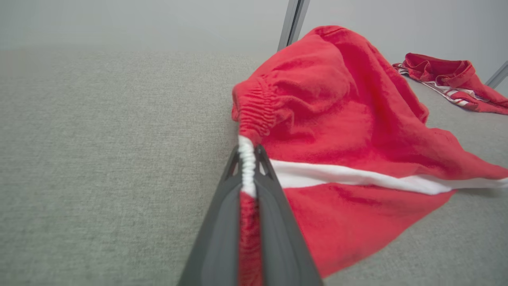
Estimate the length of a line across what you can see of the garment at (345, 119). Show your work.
Physical size ~ 18.7 cm
Opposite edges: (294, 43), (414, 222)
Apparent size = sqrt((414 - 294)**2 + (222 - 43)**2) = 216 px
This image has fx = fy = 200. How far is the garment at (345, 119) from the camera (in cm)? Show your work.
Distance = focal length * physical size / apparent size = 200 * 18.7 / 216 = 17.3 cm
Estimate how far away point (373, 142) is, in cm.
18.6
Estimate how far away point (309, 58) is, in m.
0.164
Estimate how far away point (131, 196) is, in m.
0.135
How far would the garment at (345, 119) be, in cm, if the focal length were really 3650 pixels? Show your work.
Distance = focal length * physical size / apparent size = 3650 * 18.7 / 216 = 316.0 cm
